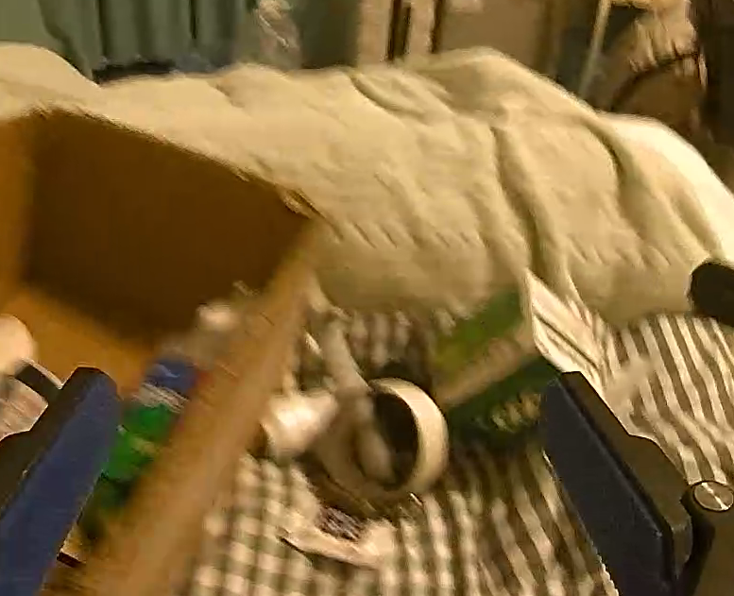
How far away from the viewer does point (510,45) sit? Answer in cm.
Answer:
The depth is 201.7 cm.
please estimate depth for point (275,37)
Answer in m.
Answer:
I'd say 1.798 m.
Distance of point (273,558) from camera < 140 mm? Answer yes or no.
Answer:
No
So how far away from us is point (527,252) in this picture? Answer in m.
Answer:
Roughly 0.487 m.
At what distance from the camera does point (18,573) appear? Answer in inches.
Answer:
Maybe 2.7 in.
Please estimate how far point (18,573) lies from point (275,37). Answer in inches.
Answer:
Around 77.6 in.
